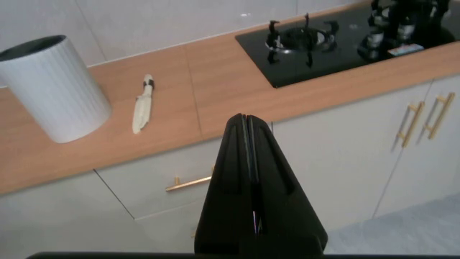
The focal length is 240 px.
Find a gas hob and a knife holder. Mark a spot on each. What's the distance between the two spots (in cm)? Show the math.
Gas hob: at (345, 39), depth ~ 66.5 cm
Knife holder: at (58, 91), depth ~ 45.4 cm
Gap in the image plane ~ 68.4 cm
Depth gap = 66.5 - 45.4 = 21.1 cm
Straight-line distance = sqrt(gap in the image plane**2 + depth gap**2) = sqrt(68.4**2 + 21.1**2) = 71.6 cm
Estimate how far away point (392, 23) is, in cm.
70.9
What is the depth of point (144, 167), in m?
0.481
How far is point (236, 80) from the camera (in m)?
0.584
